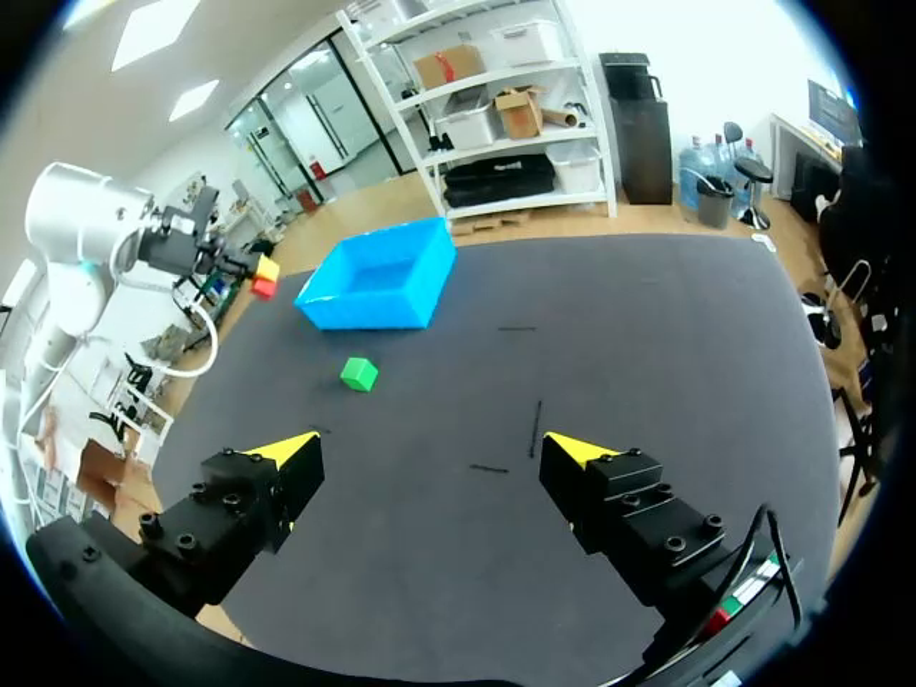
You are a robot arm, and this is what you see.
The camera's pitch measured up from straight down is 43°.
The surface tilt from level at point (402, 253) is 84°.
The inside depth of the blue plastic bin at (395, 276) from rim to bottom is 7 centimetres.
